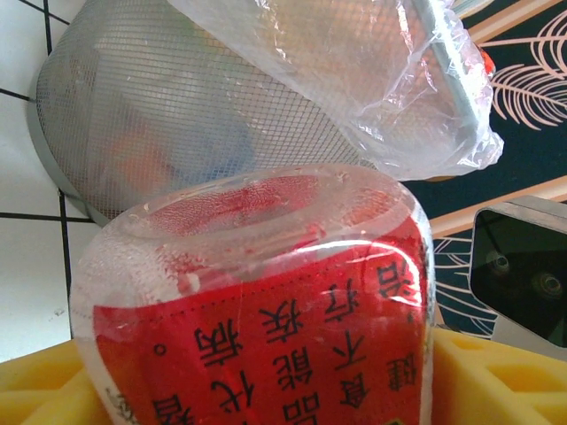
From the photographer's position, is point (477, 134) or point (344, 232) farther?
point (477, 134)

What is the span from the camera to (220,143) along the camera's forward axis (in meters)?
0.207

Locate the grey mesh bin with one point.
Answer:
[176, 133]

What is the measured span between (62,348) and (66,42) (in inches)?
9.67

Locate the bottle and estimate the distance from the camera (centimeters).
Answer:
(266, 311), 5.6 centimeters

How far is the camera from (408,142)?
172 mm

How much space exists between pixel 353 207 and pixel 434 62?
101mm

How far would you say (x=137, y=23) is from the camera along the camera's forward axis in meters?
0.191

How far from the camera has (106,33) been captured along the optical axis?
0.209 metres

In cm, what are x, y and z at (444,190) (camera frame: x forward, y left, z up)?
(73.4, -34.2, 5.0)

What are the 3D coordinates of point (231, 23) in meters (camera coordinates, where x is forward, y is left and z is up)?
(0.144, 0.021, 0.079)

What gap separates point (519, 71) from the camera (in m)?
0.676

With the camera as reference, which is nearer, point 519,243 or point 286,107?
point 519,243

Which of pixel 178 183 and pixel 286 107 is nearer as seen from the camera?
pixel 286 107

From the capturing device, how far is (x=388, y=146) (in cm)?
17.6

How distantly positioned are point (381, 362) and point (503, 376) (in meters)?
0.026

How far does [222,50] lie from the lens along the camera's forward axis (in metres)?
0.170

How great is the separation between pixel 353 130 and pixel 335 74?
3.4 cm

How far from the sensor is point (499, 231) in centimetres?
13.6
